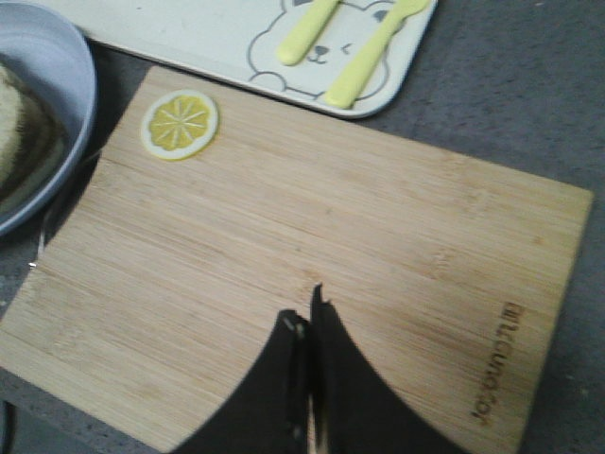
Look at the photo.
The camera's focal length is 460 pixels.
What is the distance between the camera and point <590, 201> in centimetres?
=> 28.7
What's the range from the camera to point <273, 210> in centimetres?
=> 31.6
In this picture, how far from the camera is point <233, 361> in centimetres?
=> 28.6
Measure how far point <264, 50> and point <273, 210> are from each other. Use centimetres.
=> 14.2
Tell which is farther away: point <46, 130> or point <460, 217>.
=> point <46, 130>
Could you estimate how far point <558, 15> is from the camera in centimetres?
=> 35.4
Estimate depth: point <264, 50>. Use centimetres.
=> 37.5
